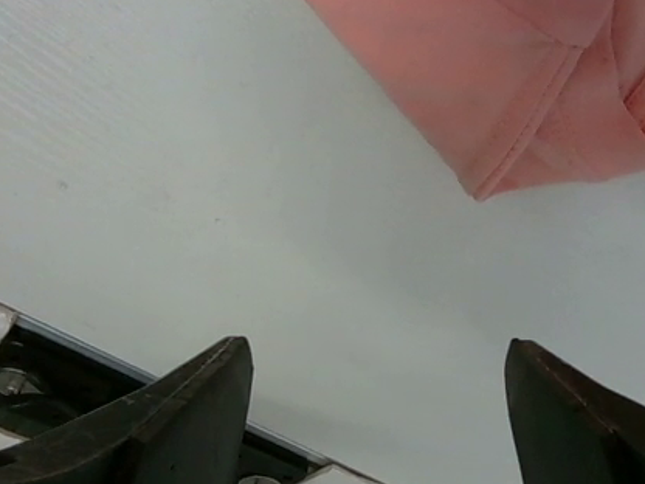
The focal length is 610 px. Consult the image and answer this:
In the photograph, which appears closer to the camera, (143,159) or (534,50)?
(534,50)

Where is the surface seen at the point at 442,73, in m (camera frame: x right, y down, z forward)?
(0.039, -0.054, 0.197)

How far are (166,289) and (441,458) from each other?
204 millimetres

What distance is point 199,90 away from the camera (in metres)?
0.22

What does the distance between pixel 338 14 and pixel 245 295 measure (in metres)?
0.14

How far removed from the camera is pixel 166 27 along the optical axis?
0.21m

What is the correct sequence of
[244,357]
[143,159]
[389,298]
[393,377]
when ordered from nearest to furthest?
[244,357]
[143,159]
[389,298]
[393,377]

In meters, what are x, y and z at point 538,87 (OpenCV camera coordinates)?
(0.067, -0.048, 0.186)

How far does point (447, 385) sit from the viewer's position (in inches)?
12.76

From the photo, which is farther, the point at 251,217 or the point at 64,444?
the point at 251,217

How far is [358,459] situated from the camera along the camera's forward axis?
0.38 metres

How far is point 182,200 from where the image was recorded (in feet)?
0.84

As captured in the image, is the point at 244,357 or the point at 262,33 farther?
the point at 262,33

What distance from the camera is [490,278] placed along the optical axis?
0.27 meters

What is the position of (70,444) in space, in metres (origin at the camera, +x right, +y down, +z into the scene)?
(-0.033, 0.027, 0.083)

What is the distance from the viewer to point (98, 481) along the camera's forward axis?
7.3 centimetres

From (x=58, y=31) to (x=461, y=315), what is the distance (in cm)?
20.1

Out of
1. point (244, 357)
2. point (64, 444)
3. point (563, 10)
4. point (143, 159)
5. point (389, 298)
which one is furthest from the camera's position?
point (389, 298)

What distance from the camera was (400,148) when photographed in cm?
22.8

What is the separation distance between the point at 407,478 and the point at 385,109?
0.27 metres

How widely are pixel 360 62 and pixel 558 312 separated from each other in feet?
0.51

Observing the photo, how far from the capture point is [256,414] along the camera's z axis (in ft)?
1.18

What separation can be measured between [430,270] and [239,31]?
128 mm
